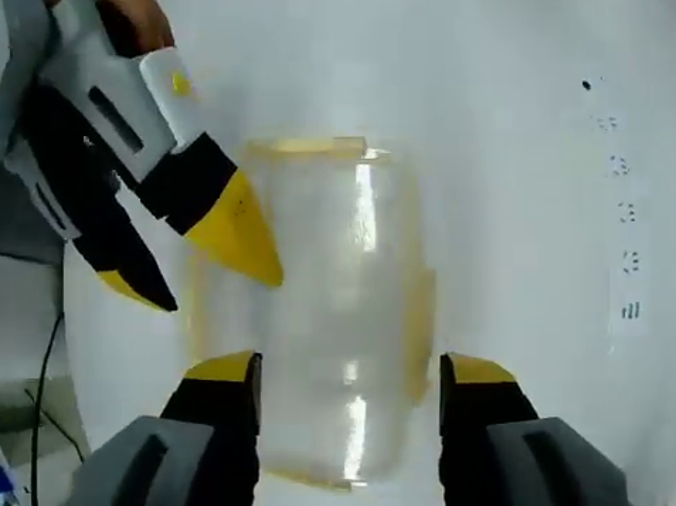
### Where along the depth axis is the surface at <432, 241>, counting from the camera? [meters]
0.196

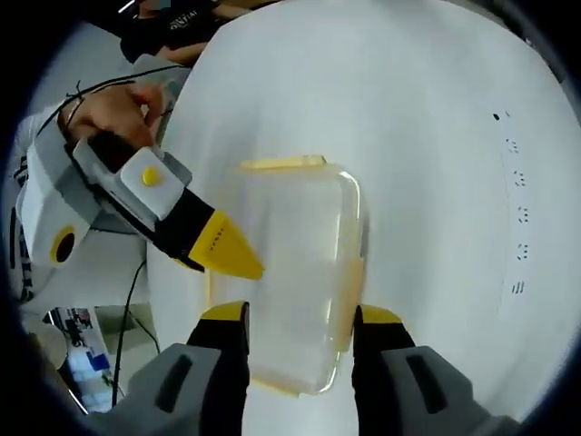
### Where along the depth axis is the surface at <160, 183>, counting from the camera? [meters]
0.072

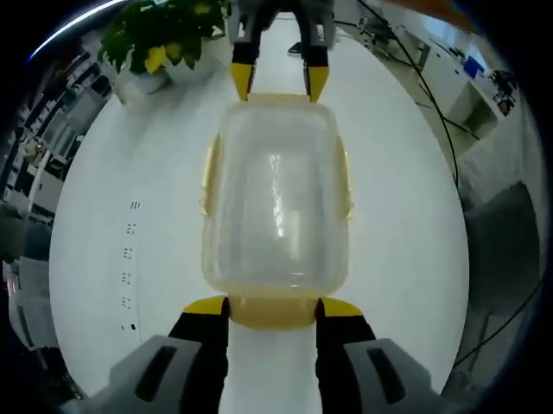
### Where along the depth axis is the surface at <363, 288>, counting from the camera? [meters]
0.193

